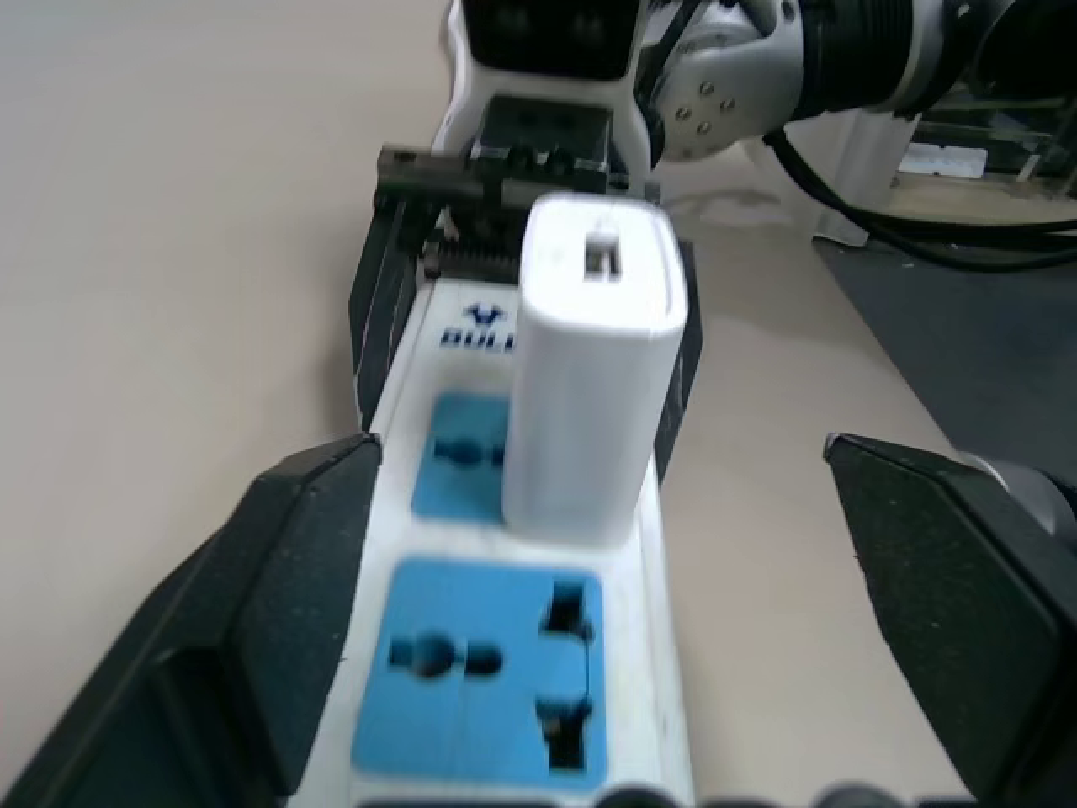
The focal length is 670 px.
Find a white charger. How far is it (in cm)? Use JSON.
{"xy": [593, 362], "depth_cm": 9.4}
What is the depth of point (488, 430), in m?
0.134
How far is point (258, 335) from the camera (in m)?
0.208
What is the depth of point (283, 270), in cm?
23.6
